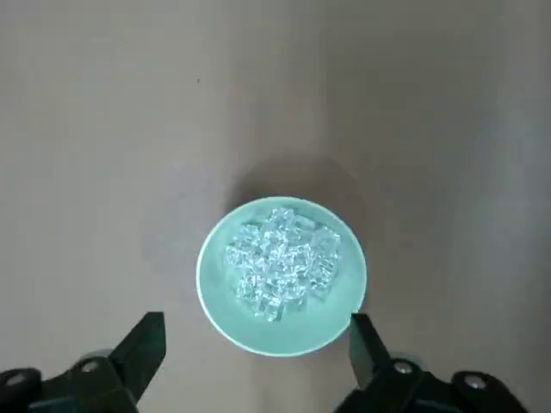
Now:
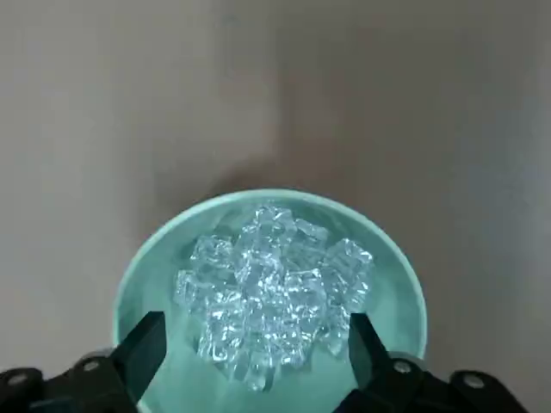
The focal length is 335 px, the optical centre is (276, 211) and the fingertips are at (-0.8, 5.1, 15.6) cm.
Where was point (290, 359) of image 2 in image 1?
[293, 301]
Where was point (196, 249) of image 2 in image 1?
[238, 231]
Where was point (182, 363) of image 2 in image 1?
[228, 301]
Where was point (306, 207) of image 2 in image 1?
[302, 207]
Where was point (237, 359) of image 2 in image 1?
[259, 300]
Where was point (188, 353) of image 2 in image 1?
[231, 295]
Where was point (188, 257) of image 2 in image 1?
[233, 236]
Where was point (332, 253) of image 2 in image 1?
[317, 234]
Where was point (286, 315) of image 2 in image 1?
[289, 272]
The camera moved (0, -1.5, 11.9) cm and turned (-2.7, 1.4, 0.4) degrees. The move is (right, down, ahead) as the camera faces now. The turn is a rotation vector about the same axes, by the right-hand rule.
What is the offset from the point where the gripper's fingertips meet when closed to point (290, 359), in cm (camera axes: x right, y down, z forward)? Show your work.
Same point in image 1: (293, 301)
Lens distortion: small
With the camera's turn undone = (293, 301) rotated by (2.7, -1.4, -0.4) degrees = (285, 284)
Disparity in y = 284 - 359 = -75 px
Pixels from centre = 284 - 211 = 73 px
Depth = (focal length * move down - pixels from centre * move ahead) / disparity = (335 * (-1.5) - 73 * 11.9) / (-75) = (-502.5 - 868.7) / (-75) = -1371.2 / (-75) = 18.3 cm
Right of the camera = (x - centre x) * depth / focal length = (290 - 276) * 18.3 / 335 = 0.8 cm
Down from the camera = (y - centre y) * depth / focal length = (359 - 211) * 18.3 / 335 = 8.1 cm
From the fingertips = (right, down, depth) - fingertips = (0.8, 8.1, 18.3) - (-0.8, 5.1, 15.6) = (1.6, 3.0, 2.7) cm
Between the fingers? no
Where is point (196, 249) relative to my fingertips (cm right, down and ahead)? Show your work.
Same point in image 1: (238, 231)
Lens distortion: small
With the camera's turn undone = (238, 231) rotated by (2.7, -1.4, -0.4) degrees = (230, 216)
Disparity in x = 230 - 196 = 34 px
Pixels from centre = 230 - 276 = -46 px
Depth = (focal length * move right - pixels from centre * move ahead) / disparity = (335 * 0 - (-46) * 11.9) / 34 = (0 - (-547.4)) / 34 = 547.4 / 34 = 16.1 cm
Right of the camera = (x - centre x) * depth / focal length = (196 - 276) * 16.1 / 335 = -3.8 cm
Down from the camera = (y - centre y) * depth / focal length = (249 - 211) * 16.1 / 335 = 1.8 cm
From the fingertips = (right, down, depth) - fingertips = (-3.8, 1.8, 16.1) - (-0.8, 5.1, 15.6) = (-3.0, -3.3, 0.5) cm
Between the fingers? no
